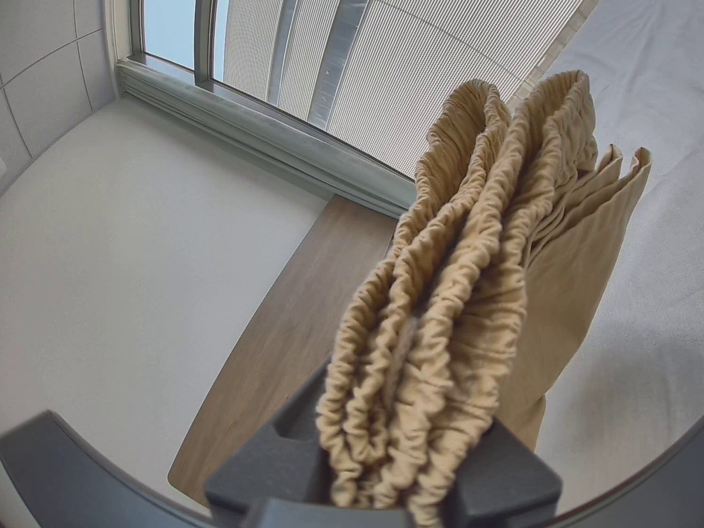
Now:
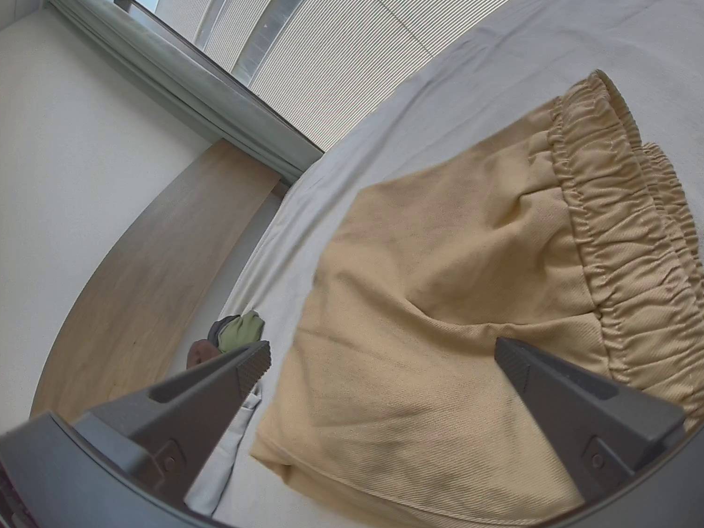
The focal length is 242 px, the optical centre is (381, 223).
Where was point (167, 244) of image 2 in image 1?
[308, 303]
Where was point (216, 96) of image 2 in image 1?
[325, 158]
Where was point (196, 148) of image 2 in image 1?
[315, 208]
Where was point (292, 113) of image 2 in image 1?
[400, 160]
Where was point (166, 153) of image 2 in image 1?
[290, 217]
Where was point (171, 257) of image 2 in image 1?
[314, 315]
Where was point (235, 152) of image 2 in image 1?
[351, 205]
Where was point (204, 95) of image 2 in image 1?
[313, 159]
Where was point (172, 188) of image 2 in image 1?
[302, 249]
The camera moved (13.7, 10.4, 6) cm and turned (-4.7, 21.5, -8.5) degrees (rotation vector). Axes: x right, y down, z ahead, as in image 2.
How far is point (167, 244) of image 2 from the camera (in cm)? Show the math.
Same point in image 1: (308, 303)
Lens distortion: too large to triangulate
Estimated depth ≈ 72.9 cm
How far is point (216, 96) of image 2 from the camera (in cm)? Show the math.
Same point in image 1: (325, 158)
Lens distortion: too large to triangulate
Estimated depth ≈ 89.9 cm
